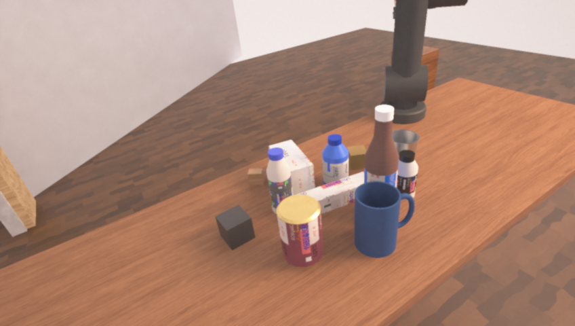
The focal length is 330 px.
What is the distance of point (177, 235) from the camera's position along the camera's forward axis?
68.7 cm

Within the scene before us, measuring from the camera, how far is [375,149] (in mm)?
582

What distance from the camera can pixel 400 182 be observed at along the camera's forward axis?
2.254ft

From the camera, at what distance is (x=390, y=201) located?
59.2 centimetres

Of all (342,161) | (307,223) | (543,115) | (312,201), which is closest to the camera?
(307,223)

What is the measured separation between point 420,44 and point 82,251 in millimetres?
942

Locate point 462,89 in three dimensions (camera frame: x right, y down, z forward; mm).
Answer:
(606, -253, 1160)

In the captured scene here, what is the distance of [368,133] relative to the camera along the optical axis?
967 mm

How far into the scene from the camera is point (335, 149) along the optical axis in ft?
2.333

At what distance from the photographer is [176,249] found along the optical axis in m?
0.653

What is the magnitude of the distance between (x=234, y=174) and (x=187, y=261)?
28.2 cm

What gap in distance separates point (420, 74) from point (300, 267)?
65.6 cm

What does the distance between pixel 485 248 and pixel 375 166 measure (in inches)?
59.89

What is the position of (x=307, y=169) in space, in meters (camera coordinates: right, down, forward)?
(0.043, 0.014, 0.719)

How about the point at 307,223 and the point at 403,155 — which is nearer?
the point at 307,223

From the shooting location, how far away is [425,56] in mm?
2614

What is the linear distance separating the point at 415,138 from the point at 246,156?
84.87 inches

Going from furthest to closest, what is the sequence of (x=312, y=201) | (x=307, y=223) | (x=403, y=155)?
(x=403, y=155)
(x=312, y=201)
(x=307, y=223)

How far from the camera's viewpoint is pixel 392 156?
58.1 centimetres

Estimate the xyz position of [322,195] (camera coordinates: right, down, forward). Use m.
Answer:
(0.072, 0.067, 0.686)

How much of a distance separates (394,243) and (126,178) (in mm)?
2579

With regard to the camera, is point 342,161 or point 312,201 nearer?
point 312,201

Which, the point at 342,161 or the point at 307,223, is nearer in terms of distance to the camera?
the point at 307,223
